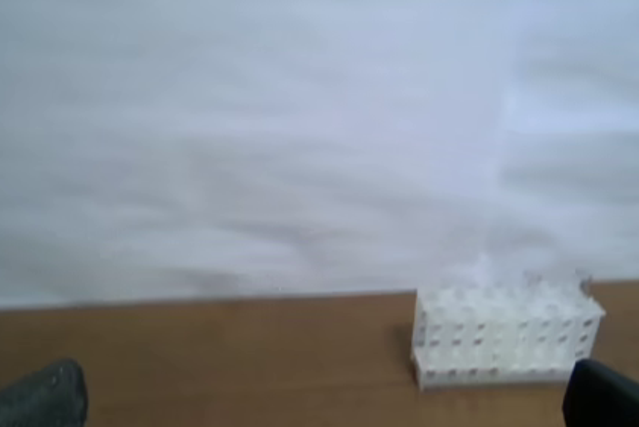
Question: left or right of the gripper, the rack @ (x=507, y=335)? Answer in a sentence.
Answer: To center on the rack @ (x=507, y=335), the arm must translate right.

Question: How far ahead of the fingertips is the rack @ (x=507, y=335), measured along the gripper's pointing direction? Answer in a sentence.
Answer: Measured along the approach axis, the fingertips are short of the rack @ (x=507, y=335) by 31.8 cm.

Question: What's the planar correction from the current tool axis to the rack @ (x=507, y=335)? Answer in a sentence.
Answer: To center the rack @ (x=507, y=335) on the tool axis, the gripper moves 17.6 cm right and 25.7 cm down.

